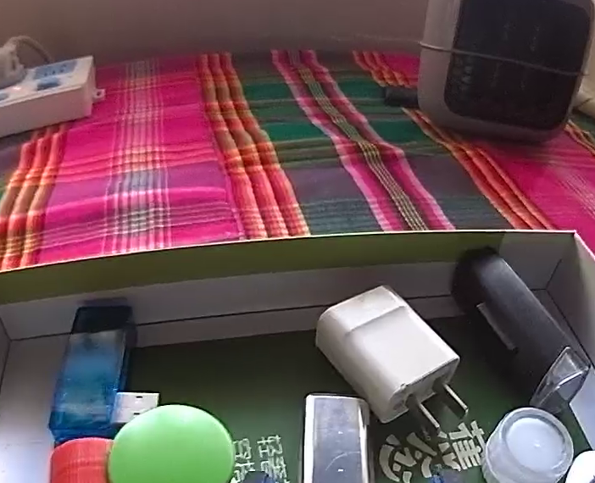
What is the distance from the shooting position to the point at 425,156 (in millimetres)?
321

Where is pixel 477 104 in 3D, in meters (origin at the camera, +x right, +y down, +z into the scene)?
(0.120, -0.099, 0.338)

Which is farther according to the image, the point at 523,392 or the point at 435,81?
the point at 435,81

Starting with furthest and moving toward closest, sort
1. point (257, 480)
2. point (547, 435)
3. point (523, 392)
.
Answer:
1. point (523, 392)
2. point (547, 435)
3. point (257, 480)

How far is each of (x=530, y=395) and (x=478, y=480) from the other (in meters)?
0.037

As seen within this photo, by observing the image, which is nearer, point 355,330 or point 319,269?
point 355,330

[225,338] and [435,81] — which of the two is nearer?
[225,338]

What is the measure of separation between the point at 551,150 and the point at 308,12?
26.9 cm

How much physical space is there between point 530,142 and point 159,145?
261 mm

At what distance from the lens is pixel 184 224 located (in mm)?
250

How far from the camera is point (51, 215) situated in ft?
0.817

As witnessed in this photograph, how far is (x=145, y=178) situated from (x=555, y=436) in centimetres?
23.8

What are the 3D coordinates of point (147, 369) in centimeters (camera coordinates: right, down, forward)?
(-5.4, 4.4, 17.9)

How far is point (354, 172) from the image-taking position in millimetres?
298

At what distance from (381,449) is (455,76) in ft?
0.854

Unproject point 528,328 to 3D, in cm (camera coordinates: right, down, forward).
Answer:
(8.1, 2.8, 16.9)

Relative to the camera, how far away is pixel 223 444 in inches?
4.89

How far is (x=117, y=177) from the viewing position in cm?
28.4

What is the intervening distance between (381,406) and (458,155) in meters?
0.217

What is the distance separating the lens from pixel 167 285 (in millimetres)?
184

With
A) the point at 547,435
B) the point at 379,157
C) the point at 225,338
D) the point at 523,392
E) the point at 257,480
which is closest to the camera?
the point at 257,480

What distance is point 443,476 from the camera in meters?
0.102

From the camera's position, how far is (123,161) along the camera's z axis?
29.8 cm
